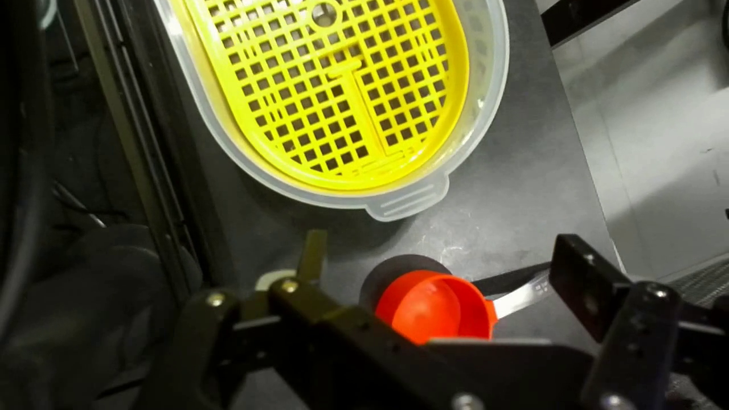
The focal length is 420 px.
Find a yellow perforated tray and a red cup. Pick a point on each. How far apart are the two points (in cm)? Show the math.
Yellow perforated tray: pixel (340, 73), depth ≈ 27.8 cm
Red cup: pixel (434, 305), depth ≈ 30.3 cm
Offset in the image plane ≈ 17.4 cm
Depth offset = 30.3 - 27.8 = 2.5 cm
Distance = √(offset in the image plane² + depth offset²) = √(17.4² + 2.5²) = 17.6 cm
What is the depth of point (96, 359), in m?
0.16
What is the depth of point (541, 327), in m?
0.32
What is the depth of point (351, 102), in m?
0.28
